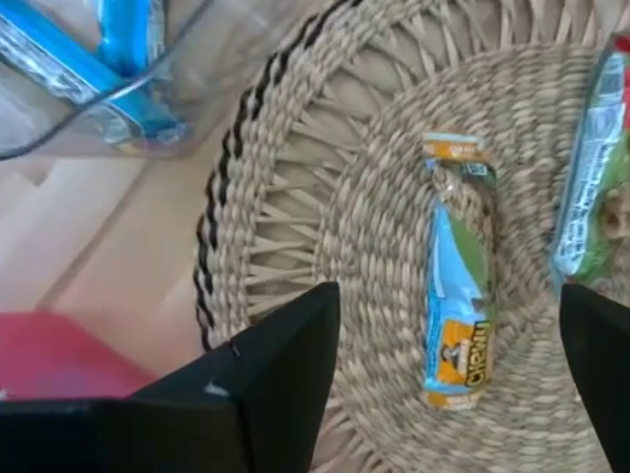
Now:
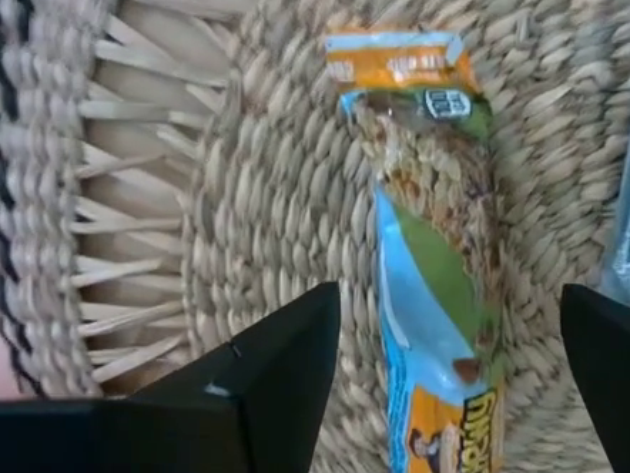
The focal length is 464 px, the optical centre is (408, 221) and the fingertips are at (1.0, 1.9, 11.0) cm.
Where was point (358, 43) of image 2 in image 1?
[436, 137]
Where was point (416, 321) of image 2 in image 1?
[452, 279]
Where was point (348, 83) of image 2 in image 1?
[431, 154]
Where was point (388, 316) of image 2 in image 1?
[434, 279]
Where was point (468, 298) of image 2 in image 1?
[481, 266]
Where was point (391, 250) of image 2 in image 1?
[443, 238]
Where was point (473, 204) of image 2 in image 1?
[486, 218]
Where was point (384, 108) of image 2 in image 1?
[447, 167]
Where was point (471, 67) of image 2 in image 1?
[486, 154]
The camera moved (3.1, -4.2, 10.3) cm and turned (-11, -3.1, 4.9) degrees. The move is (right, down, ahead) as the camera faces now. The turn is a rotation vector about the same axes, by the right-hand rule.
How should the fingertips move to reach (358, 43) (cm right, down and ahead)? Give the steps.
Match in image 1: (436, 137)
Lens distortion: small
With the camera's turn undone = (436, 137) rotated by (11, 3.1, -4.9) degrees = (452, 37)
Disparity in x = 452 - 358 = 94 px
Pixels from centre = 452 - 408 = 44 px
Depth = (focal length * move right - pixels from centre * move ahead) / disparity = (464 * 3.1 - 44 * 10.3) / 94 = (1438.4 - 453.2) / 94 = 985.2 / 94 = 10.5 cm
Right of the camera = (x - centre x) * depth / focal length = (358 - 408) * 10.5 / 464 = -1.1 cm
Down from the camera = (y - centre y) * depth / focal length = (43 - 221) * 10.5 / 464 = -4.0 cm
Offset = (right, down, depth) - fingertips = (-1.1, -4.0, 10.5) - (1.0, 1.9, 11.0) = (-2.1, -5.9, -0.5) cm
Between the fingers? no
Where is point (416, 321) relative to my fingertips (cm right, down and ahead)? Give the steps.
Match in image 1: (452, 279)
Lens distortion: small
With the camera's turn undone = (452, 279) rotated by (11, 3.1, -4.9) degrees = (478, 185)
Disparity in y = 185 - 321 = -136 px
Pixels from centre = 185 - 221 = -36 px
Depth = (focal length * move down - pixels from centre * move ahead) / disparity = (464 * (-4.2) - (-36) * 10.3) / (-136) = (-1948.8 - (-370.8)) / (-136) = -1578 / (-136) = 11.6 cm
Right of the camera = (x - centre x) * depth / focal length = (416 - 408) * 11.6 / 464 = 0.2 cm
Down from the camera = (y - centre y) * depth / focal length = (321 - 221) * 11.6 / 464 = 2.5 cm
Offset = (right, down, depth) - fingertips = (0.2, 2.5, 11.6) - (1.0, 1.9, 11.0) = (-0.8, 0.6, 0.6) cm
Between the fingers? yes
